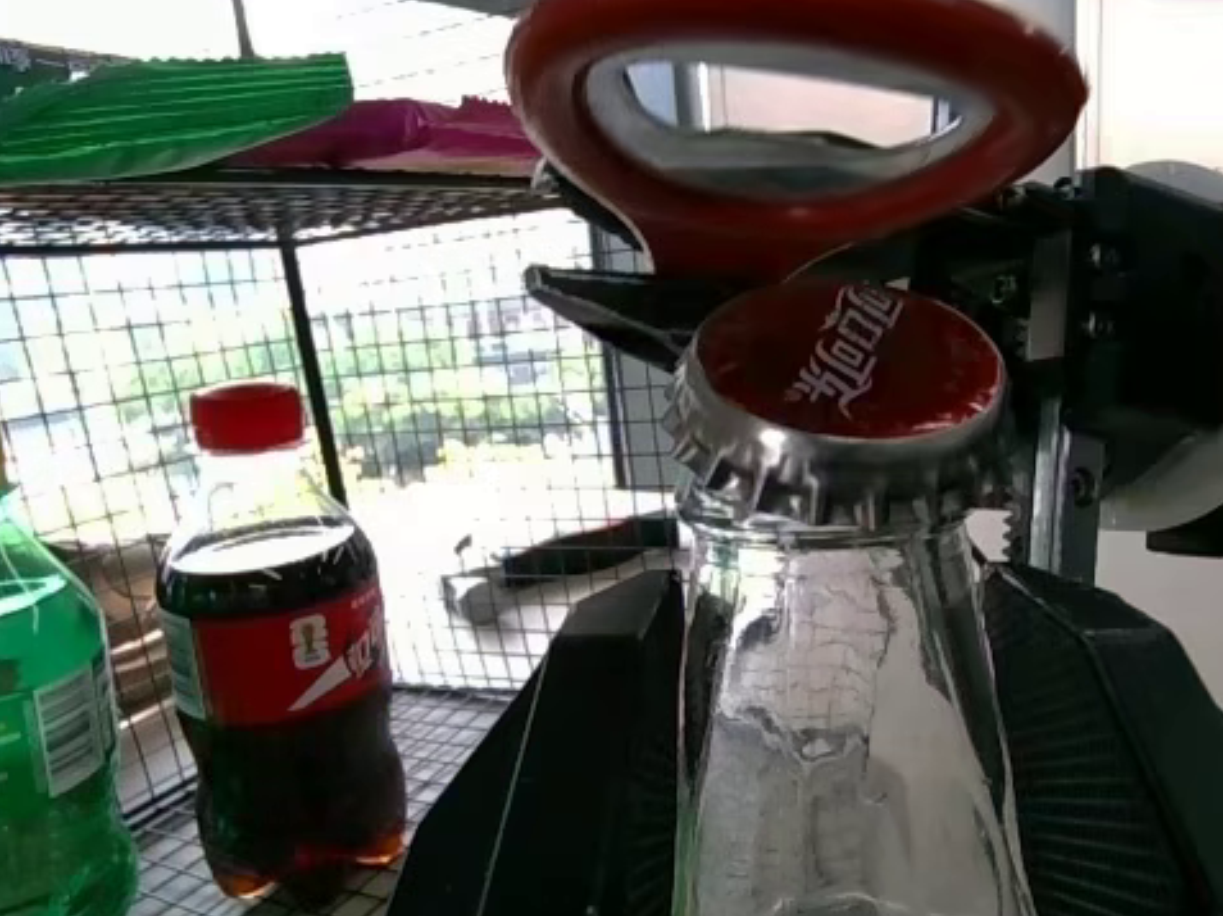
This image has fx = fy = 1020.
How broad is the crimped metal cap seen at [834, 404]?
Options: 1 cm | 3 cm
3 cm
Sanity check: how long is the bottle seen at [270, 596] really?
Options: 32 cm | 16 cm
16 cm
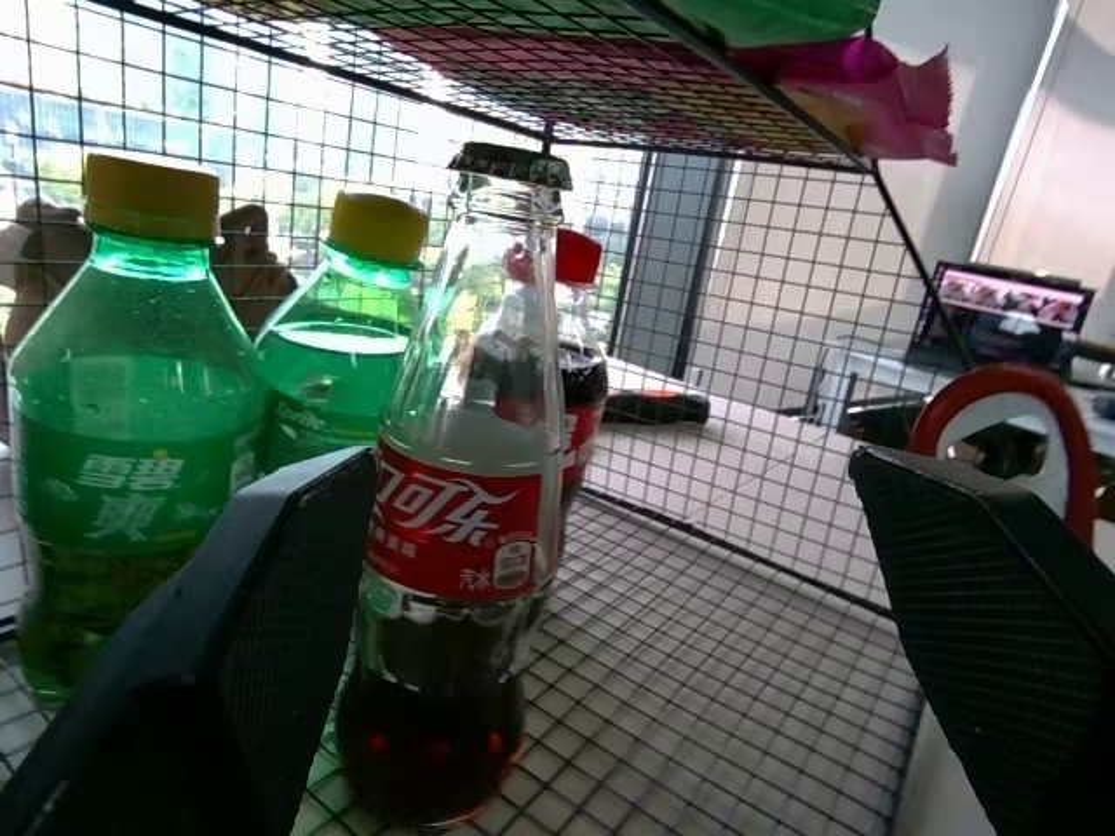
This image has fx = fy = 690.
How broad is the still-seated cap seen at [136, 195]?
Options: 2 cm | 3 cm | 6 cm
2 cm
